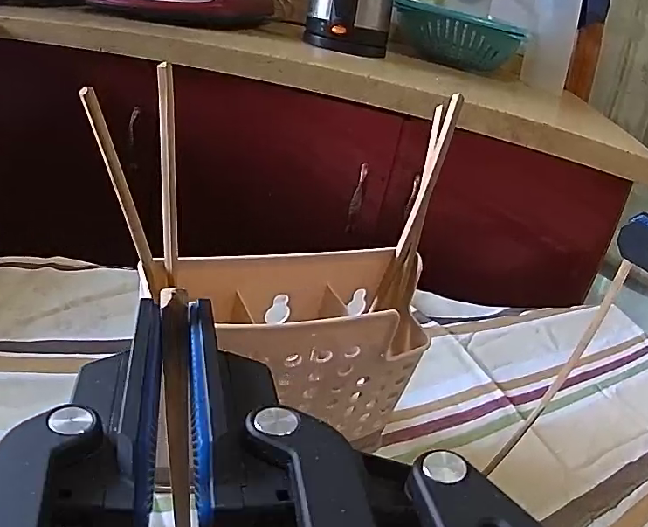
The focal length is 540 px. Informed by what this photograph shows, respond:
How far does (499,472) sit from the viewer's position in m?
0.400

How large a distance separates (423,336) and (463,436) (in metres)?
0.132

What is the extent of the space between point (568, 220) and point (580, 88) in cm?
57.4

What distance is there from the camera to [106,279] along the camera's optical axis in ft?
1.696

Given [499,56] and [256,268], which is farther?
[499,56]

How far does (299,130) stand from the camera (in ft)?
2.414

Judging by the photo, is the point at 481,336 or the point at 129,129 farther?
the point at 129,129

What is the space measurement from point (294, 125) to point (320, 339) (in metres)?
0.506

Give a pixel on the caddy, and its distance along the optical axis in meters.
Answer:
(316,364), 0.295 meters

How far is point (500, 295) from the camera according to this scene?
0.835 meters

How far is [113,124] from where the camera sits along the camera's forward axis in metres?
0.782

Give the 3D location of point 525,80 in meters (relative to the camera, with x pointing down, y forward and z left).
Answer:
(-0.357, 1.040, -0.445)

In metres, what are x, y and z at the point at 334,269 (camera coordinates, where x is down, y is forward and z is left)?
(0.004, 0.349, -0.007)

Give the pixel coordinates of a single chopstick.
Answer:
(181, 495)

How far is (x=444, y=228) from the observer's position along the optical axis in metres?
0.788

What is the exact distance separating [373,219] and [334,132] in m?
0.139

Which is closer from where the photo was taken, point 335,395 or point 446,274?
point 335,395

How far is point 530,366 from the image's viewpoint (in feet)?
1.756

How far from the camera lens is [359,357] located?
12.15 inches
